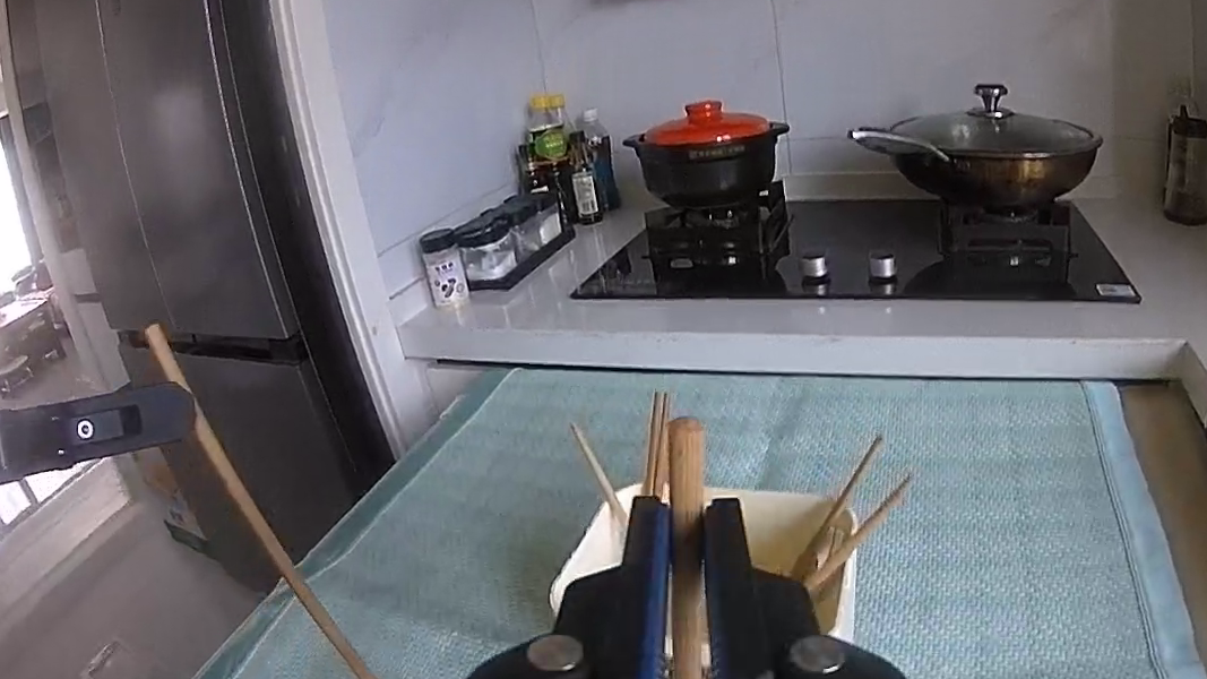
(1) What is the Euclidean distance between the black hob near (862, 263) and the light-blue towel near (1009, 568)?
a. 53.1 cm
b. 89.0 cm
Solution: a
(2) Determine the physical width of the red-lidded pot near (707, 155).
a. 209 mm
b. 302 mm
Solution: a
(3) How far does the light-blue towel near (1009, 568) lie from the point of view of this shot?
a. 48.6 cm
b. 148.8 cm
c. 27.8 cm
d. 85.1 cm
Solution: a
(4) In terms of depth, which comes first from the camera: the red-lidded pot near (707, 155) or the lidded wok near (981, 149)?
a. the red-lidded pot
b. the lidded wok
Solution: b
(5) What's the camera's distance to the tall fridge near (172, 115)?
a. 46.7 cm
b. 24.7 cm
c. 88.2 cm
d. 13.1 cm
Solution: c
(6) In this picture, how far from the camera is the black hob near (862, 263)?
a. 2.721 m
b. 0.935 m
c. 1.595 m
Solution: b
